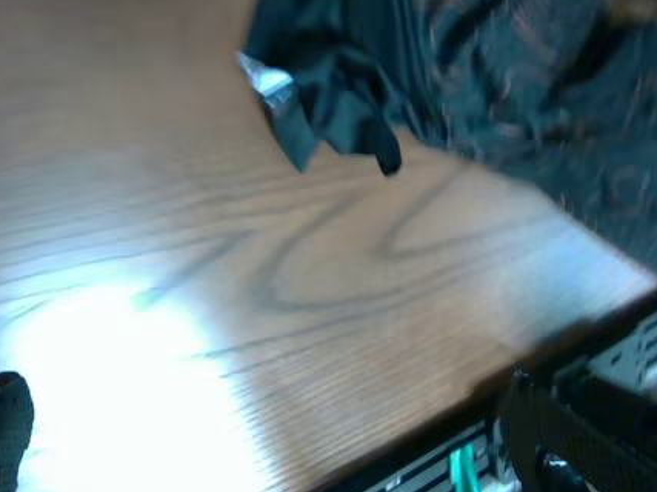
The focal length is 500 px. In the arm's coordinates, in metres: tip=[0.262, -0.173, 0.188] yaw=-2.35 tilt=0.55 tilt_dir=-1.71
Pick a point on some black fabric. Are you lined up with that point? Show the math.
Black fabric: at (454, 42)
Going straight down, the gripper lands at: (104, 235)
Offset right in the image ≈ 0.240 m
Offset up in the image ≈ 0.126 m
Image right, in the arm's axes = (cos(yaw), sin(yaw)) = (cos(-2.35), sin(-2.35)) = (-0.703, -0.711)
Image up, in the arm's axes = (-sin(yaw), cos(yaw)) = (0.711, -0.703)
Move = offset right × image right + offset up × image up = 0.240 × (-0.703, -0.711) + 0.126 × (0.711, -0.703) = (-0.079, -0.259) m
Goal = tip + move = (0.262, -0.173) + (-0.079, -0.259) = (0.183, -0.432) m
Length of the move = √((-0.079)² + (-0.259)²) = 0.271 m
Lined up (within 0.02 m)? 0.271 ≥ 0.02, so no
